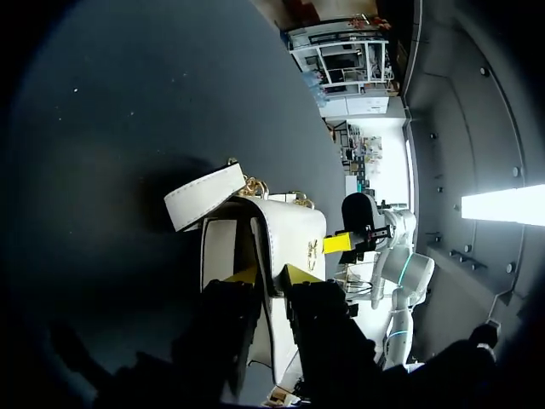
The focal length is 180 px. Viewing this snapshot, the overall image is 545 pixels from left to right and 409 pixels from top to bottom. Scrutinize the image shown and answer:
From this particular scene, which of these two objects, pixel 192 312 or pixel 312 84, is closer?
pixel 192 312

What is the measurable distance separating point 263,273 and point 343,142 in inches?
219.94

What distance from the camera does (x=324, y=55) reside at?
2299 mm

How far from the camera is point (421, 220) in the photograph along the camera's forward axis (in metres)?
3.99

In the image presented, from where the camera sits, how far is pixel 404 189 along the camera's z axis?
14.559 feet

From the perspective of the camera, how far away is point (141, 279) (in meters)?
0.07

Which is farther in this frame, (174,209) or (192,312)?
(192,312)

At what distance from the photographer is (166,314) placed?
84 millimetres

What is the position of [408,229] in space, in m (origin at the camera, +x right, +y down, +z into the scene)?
(0.354, 0.070, 0.369)

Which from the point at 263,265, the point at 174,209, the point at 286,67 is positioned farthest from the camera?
the point at 286,67

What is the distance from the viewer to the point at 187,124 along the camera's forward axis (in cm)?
10.4

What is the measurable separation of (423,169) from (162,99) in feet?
19.55

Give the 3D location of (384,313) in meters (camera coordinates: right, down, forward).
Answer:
(3.511, 3.482, 4.031)

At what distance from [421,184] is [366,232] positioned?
558.9cm

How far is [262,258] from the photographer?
0.335ft

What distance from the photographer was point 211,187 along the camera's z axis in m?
0.10

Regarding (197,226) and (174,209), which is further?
(197,226)

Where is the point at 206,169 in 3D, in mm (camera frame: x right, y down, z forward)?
(-48, -24, 123)

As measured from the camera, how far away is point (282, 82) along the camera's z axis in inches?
9.93

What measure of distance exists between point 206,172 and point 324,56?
361.2 centimetres

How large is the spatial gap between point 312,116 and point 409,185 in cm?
568.5

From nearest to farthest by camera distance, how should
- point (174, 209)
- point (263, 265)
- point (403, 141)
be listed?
point (174, 209) → point (263, 265) → point (403, 141)

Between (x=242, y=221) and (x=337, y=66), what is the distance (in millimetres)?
3869
